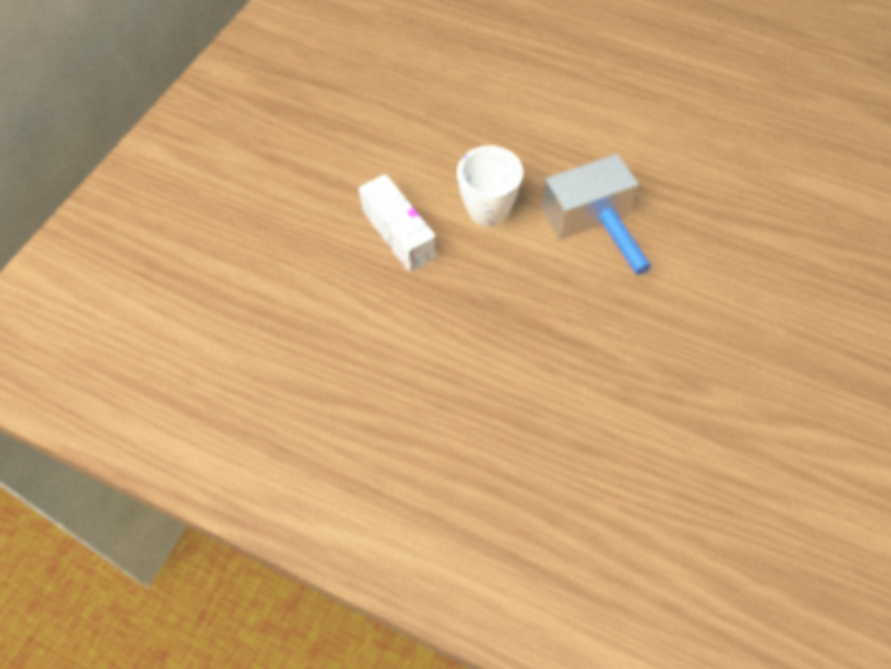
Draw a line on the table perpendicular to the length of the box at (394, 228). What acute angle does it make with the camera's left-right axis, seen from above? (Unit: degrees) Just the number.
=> 32
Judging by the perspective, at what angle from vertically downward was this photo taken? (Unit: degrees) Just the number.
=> 29
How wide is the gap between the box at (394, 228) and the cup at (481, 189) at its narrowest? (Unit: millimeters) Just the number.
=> 39
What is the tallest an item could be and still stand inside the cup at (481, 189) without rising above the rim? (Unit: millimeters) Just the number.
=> 49
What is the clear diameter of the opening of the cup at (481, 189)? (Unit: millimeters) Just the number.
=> 46
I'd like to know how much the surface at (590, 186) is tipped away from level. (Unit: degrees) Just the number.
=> 1
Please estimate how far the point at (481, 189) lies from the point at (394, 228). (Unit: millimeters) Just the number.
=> 91
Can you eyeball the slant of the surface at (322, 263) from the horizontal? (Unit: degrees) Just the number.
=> 0
